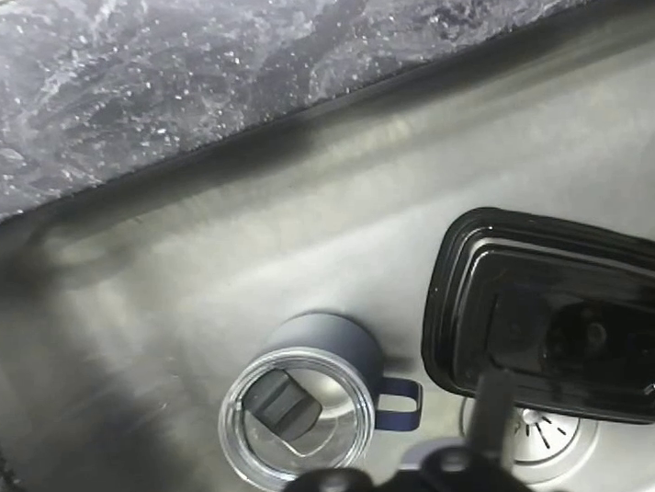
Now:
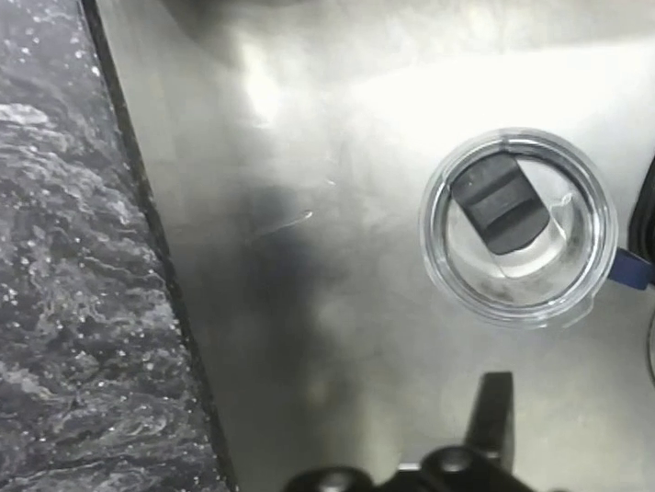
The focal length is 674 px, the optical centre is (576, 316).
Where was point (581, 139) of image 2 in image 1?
[362, 302]
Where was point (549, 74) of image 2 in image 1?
[326, 260]
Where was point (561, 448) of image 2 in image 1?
out of view
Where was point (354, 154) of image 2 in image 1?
[187, 353]
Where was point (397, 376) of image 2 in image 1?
out of view
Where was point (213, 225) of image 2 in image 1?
[79, 457]
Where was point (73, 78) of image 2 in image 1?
out of view
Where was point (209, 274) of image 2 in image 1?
out of view
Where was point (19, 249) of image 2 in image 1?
out of view
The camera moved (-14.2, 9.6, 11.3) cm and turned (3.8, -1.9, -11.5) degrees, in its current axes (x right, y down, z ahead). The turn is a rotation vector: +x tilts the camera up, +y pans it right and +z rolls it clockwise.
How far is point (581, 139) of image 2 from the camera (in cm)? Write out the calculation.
Match in image 1: (362, 302)
Lens distortion: small
Without the rotation = (362, 302) rotated by (-3.8, 1.9, 11.5) degrees = (389, 307)
Disparity in x = 389 − 581 = -192 px
Pixels from centre = 389 − 576 = -187 px
Depth = (focal length × move right − pixels from centre × move ahead) / disparity = (674 × (-14.2) − (-187) × 11.3) / (-192) = (-9570.8 − (-2113.1)) / (-192) = -7457.7 / (-192) = 38.8 cm
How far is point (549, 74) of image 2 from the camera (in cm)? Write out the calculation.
Match in image 1: (326, 260)
Lens distortion: small
Without the rotation = (326, 260) rotated by (-3.8, 1.9, 11.5) degrees = (364, 259)
Disparity in x = 364 − 549 = -185 px
Pixels from centre = 364 − 576 = -212 px
Depth = (focal length × move right − pixels from centre × move ahead) / disparity = (674 × (-14.2) − (-212) × 11.3) / (-185) = (-9570.8 − (-2395.6)) / (-185) = -7175.2 / (-185) = 38.8 cm
